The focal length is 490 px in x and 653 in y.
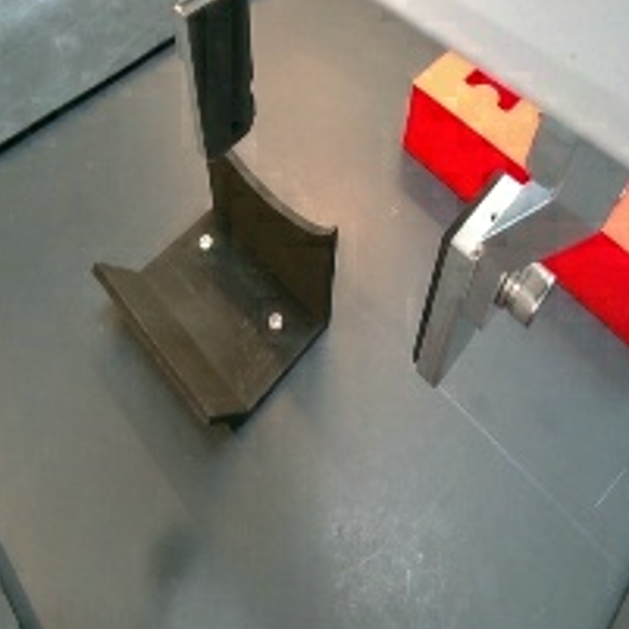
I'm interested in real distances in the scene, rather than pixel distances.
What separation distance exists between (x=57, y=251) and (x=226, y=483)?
197mm

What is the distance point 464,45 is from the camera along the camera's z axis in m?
0.079

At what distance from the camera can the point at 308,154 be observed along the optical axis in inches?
16.58

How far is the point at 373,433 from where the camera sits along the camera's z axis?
31.1cm

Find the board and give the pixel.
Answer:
(333,261)

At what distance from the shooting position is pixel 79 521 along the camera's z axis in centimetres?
27.9

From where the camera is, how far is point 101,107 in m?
0.439

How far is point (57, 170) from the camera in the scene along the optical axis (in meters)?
0.404

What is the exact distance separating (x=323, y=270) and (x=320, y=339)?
50 millimetres

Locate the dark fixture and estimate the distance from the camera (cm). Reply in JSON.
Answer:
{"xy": [220, 314], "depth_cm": 33.7}

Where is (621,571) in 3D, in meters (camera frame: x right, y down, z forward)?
(0.174, 0.109, 0.279)

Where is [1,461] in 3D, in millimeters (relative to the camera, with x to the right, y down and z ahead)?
(-194, 69, 293)

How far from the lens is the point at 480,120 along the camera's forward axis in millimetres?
369

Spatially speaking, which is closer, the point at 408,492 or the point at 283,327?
the point at 408,492

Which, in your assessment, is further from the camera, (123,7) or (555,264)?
(123,7)

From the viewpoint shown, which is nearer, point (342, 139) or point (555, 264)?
point (555, 264)

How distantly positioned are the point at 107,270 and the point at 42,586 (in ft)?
0.483

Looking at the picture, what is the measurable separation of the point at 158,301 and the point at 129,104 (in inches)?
7.28

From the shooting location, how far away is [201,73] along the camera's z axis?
14.5cm
